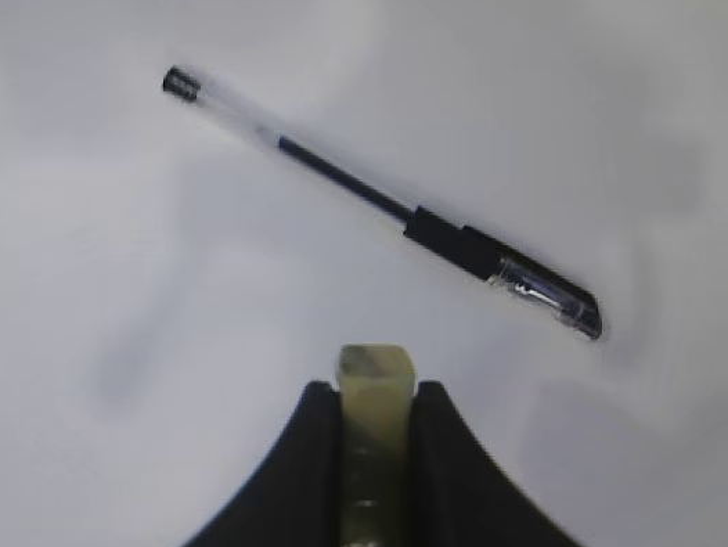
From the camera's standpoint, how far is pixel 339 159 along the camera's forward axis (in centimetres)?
20.8

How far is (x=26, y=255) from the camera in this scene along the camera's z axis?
0.672 ft

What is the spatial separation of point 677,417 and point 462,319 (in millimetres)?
76

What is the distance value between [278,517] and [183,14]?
17.0 cm

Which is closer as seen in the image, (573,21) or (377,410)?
(377,410)

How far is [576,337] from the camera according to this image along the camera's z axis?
8.44 inches

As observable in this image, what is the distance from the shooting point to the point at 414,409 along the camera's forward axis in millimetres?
104

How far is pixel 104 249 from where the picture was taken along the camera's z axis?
206mm

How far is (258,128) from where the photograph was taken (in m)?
0.206

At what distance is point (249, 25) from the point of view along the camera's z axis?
20.5 cm

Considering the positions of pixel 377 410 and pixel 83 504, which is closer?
pixel 377 410

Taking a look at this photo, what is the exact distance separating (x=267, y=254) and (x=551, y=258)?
89 millimetres

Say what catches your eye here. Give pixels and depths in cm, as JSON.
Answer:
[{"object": "eraser", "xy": [374, 457], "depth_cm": 10.3}]

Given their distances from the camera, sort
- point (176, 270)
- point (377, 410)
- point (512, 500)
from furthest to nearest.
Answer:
1. point (176, 270)
2. point (377, 410)
3. point (512, 500)

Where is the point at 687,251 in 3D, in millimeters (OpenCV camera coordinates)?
(103, -7, 215)

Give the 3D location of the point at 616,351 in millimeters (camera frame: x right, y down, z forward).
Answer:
(80, 25, 215)

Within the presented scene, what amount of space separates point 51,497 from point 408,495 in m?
0.147

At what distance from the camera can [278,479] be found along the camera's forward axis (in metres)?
0.086
